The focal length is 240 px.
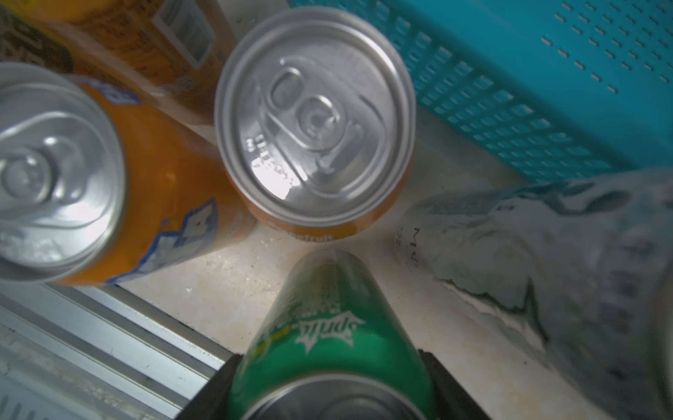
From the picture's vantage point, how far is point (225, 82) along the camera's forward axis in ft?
0.198

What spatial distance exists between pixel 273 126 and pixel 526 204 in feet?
0.260

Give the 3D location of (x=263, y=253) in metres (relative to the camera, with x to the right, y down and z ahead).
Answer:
(-0.052, 0.023, 0.180)

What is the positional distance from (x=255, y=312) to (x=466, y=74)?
189 millimetres

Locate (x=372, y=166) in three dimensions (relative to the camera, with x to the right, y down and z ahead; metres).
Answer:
(0.011, -0.014, 0.065)

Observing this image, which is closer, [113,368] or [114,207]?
[114,207]

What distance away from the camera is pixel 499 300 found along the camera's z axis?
0.229ft

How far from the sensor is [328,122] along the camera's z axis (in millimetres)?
63

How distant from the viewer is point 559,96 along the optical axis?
0.072 meters

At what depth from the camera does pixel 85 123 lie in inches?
2.33

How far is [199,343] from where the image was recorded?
0.183 metres

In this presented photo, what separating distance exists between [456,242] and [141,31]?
0.458ft

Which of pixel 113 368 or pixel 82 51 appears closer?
pixel 82 51

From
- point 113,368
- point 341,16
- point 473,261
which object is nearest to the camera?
point 341,16

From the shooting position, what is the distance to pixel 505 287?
0.222ft

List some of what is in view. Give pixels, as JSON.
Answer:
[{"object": "green can", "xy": [327, 327]}]

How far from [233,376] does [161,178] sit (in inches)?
2.43

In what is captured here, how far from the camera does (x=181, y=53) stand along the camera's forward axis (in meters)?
0.099
